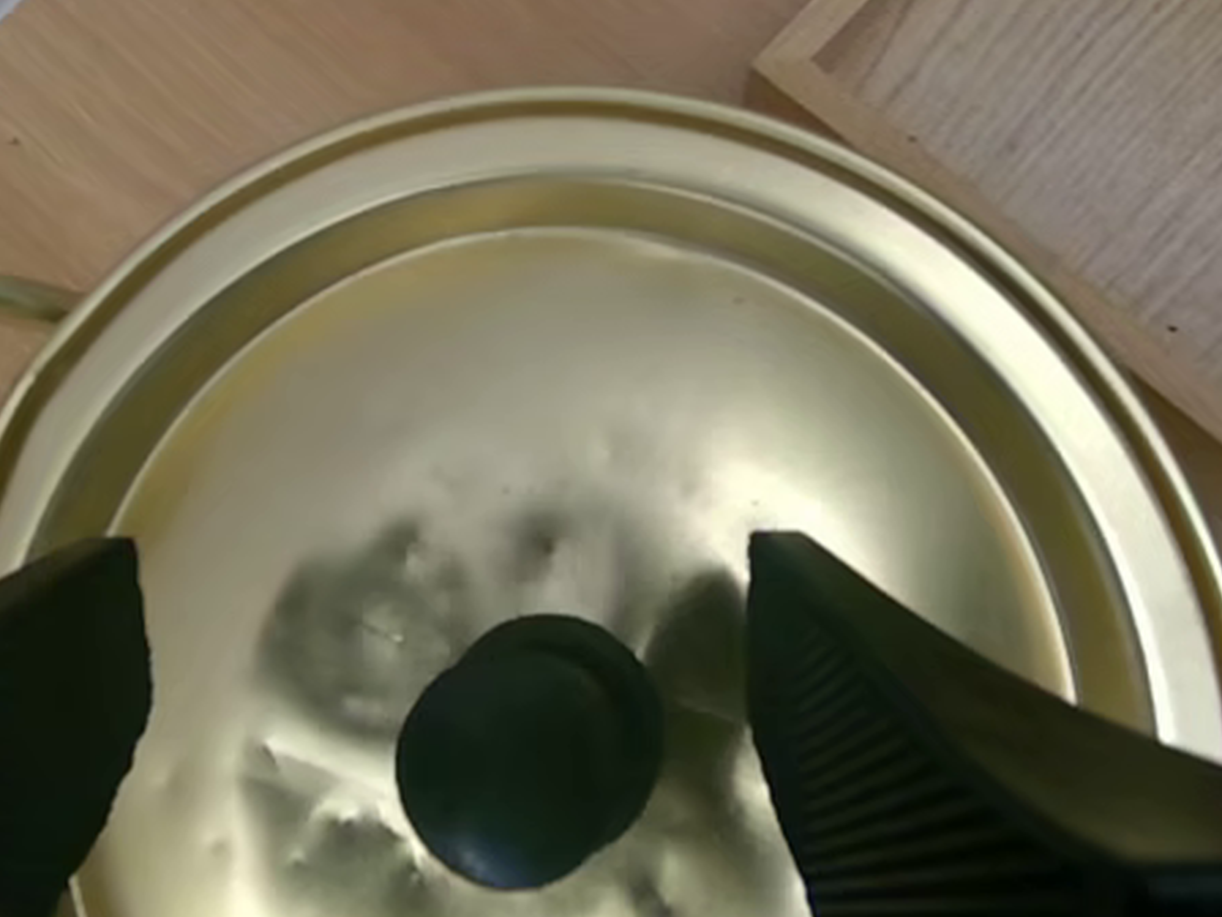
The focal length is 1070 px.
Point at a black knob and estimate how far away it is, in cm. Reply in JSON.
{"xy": [530, 749], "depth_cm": 10.5}
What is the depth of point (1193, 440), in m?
0.18
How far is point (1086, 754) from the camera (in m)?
0.07
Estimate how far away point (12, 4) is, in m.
0.25
